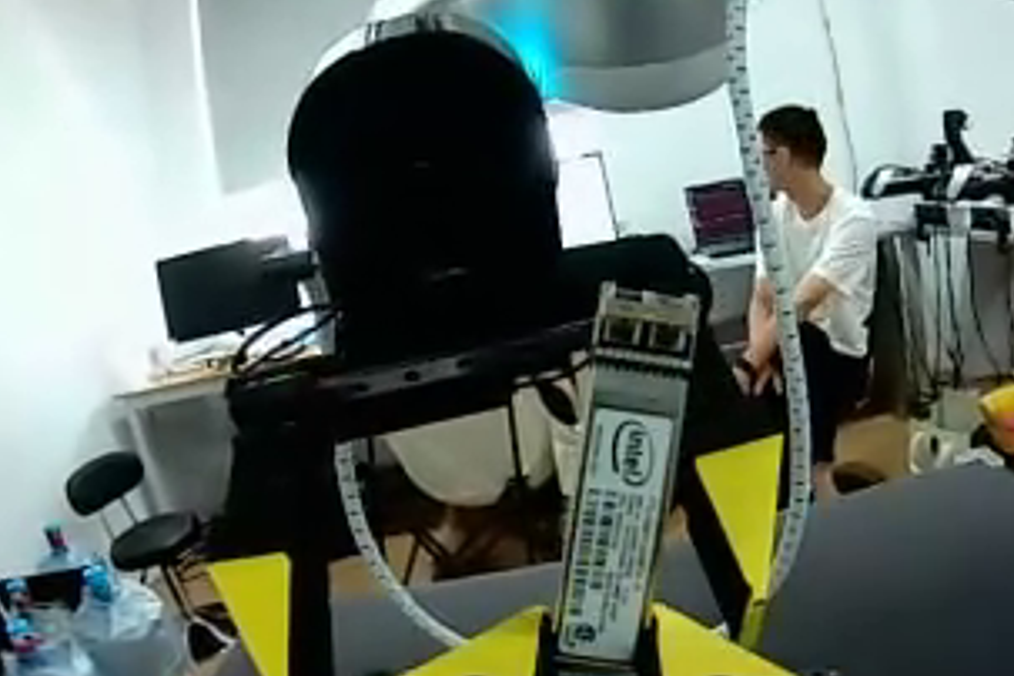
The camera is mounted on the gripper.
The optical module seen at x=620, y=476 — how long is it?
close to 5.9 centimeters
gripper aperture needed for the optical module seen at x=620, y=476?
Just about 1.4 centimeters.
